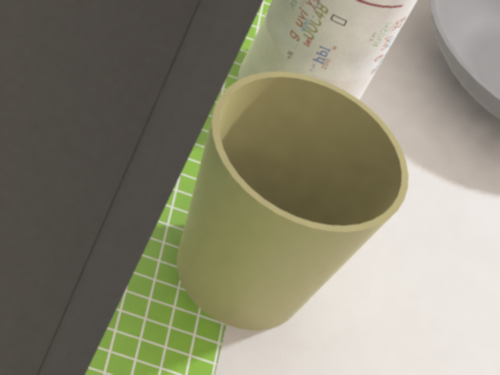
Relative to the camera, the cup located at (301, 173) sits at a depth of 619 millimeters.
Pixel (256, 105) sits 593 millimeters from the camera.
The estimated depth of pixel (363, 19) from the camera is 641 millimeters.
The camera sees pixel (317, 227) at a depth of 539 millimeters.
